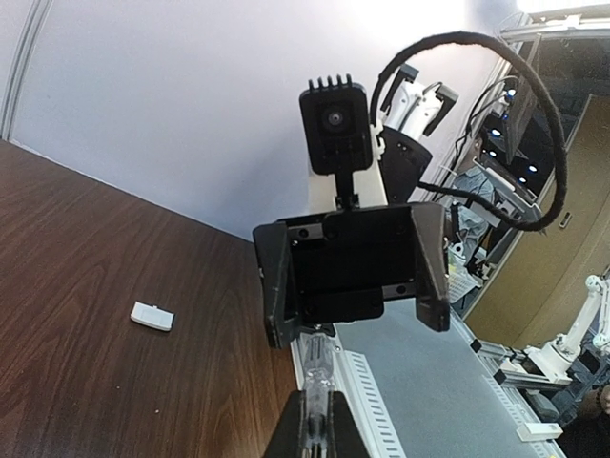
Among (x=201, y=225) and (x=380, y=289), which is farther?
(x=201, y=225)

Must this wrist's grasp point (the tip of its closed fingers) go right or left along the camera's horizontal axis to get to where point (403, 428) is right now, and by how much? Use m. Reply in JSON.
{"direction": "right", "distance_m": 0.118}

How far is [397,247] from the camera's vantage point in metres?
0.181

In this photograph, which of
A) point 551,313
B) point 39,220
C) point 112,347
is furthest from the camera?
point 551,313

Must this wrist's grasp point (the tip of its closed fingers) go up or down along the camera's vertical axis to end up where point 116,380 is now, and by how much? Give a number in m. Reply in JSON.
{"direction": "down", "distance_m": 0.079}

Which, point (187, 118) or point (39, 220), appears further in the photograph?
point (187, 118)

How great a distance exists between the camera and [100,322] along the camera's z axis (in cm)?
28.7

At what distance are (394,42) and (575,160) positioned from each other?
8.586ft

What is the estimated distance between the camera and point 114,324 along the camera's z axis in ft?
0.972

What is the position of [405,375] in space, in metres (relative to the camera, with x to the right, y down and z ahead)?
(0.151, 0.223, 0.478)

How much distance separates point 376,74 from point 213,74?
34.0 cm

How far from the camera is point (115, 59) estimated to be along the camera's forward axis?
51.1 centimetres

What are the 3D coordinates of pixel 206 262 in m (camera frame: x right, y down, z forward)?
(-0.174, 0.040, 0.505)

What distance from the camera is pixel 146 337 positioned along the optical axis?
0.309 metres

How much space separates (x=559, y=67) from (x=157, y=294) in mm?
4056

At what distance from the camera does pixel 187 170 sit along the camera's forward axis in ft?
2.078

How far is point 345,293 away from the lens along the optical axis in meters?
0.188

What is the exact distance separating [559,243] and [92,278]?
2904mm

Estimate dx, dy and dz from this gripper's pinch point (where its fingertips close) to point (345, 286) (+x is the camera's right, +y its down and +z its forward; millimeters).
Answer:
(18, -24, 98)

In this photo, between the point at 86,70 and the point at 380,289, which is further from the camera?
the point at 86,70

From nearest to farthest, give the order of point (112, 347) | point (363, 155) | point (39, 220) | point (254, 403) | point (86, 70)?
point (363, 155) < point (112, 347) < point (254, 403) < point (39, 220) < point (86, 70)

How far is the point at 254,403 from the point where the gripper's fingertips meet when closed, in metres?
0.253

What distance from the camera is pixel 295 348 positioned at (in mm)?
426

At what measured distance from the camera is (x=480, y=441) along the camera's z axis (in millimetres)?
386

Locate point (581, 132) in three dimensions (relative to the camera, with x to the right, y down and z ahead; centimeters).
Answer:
(240.9, -95.1, 207.5)

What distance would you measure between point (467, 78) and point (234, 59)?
0.525 meters

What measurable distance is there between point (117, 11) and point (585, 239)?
294.4cm
